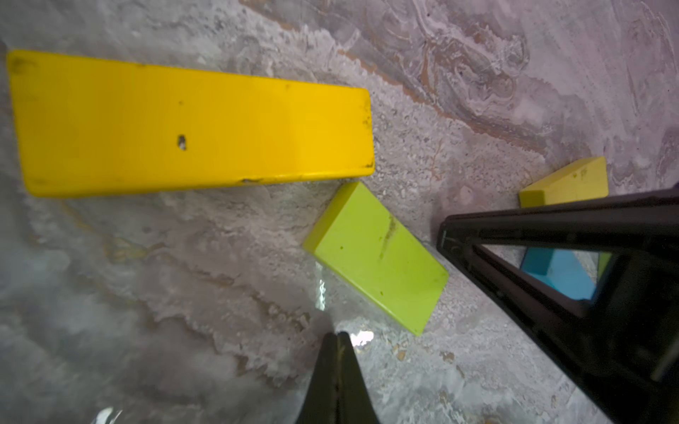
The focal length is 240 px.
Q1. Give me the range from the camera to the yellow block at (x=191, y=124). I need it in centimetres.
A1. 6.3 centimeters

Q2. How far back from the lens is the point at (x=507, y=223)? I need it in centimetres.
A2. 9.3 centimeters

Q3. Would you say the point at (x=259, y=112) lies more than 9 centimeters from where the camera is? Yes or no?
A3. no

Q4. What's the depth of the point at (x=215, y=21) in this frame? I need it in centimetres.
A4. 7.9 centimeters

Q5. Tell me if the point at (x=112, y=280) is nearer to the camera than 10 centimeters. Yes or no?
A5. yes

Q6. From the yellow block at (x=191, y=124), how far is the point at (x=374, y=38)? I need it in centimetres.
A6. 8.6 centimeters

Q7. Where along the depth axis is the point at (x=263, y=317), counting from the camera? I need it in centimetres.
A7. 8.6 centimeters

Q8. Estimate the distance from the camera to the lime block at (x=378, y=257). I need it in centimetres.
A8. 8.9 centimeters

